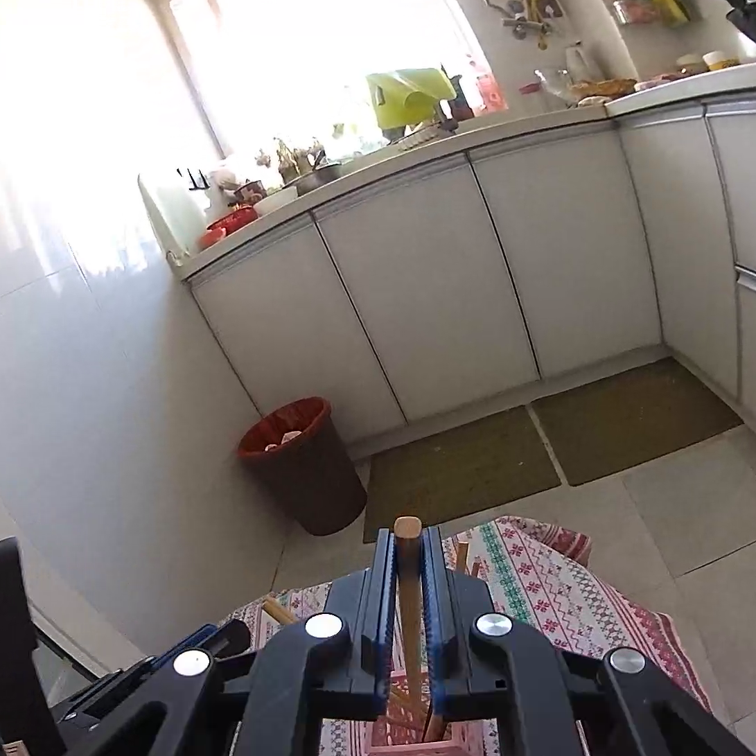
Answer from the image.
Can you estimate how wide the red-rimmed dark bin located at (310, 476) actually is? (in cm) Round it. 23 cm.
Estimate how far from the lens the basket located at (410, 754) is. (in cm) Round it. 27 cm.
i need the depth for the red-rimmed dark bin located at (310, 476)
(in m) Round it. 1.01 m.
